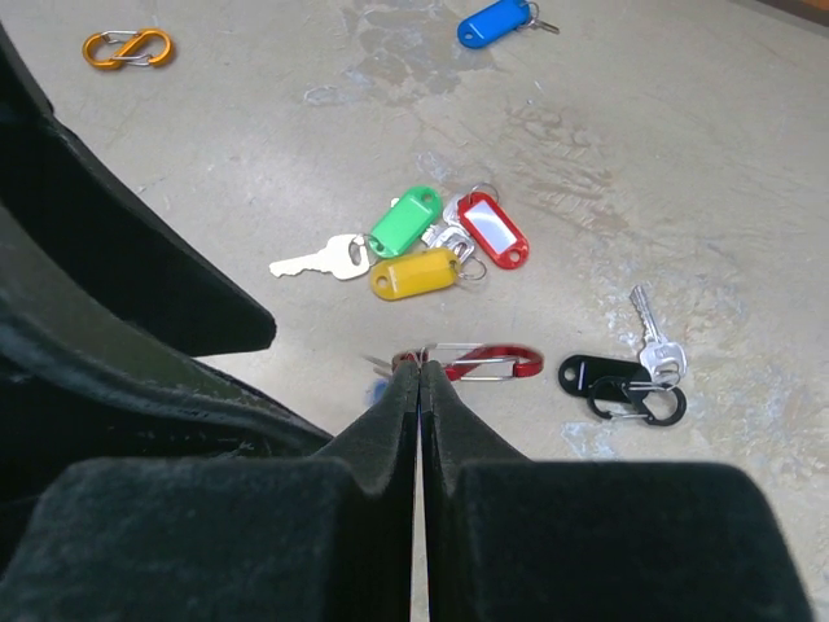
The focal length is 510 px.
Question: Is it untrue that the silver key at pixel (332,259) is not left of the blue tag at pixel (494,22)?
[A] yes [B] no
Answer: [A]

Question: In this photo, which way should my eyes move to go from the silver key at pixel (332,259) to the red tag at pixel (482,217), left or right?
[A] left [B] right
Answer: [B]

